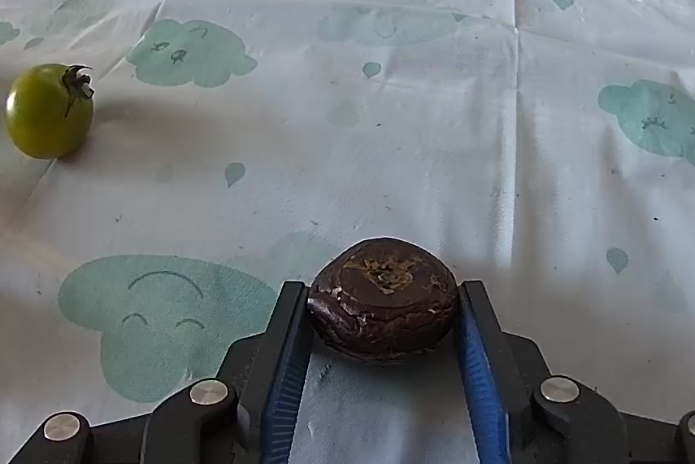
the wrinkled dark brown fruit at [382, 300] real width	1.2 inches
